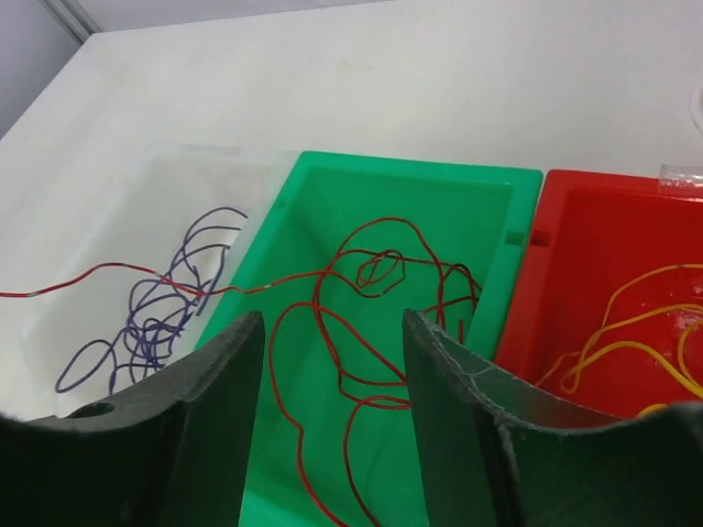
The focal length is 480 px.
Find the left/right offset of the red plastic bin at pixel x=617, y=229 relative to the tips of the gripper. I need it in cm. It comes to 11 cm right.
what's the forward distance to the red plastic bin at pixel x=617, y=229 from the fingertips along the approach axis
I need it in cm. 5 cm from the fingertips.
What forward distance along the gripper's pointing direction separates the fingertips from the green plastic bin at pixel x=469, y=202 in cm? 7 cm or so.
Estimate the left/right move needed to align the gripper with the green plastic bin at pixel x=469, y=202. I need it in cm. Approximately 6 cm right.
